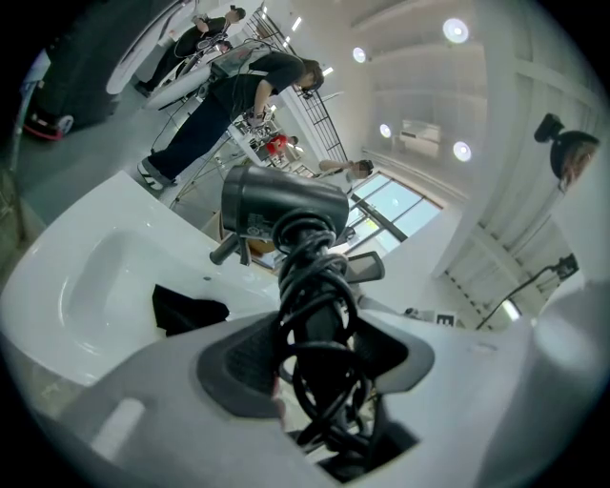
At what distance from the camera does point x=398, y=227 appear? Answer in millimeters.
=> 4508 mm
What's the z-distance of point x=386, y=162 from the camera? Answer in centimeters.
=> 549.0 cm
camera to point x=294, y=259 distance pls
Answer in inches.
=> 4.5 in
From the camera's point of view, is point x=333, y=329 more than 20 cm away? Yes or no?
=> No
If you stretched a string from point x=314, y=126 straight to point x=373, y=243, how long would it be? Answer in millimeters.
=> 5051 mm
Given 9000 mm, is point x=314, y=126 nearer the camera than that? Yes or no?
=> Yes
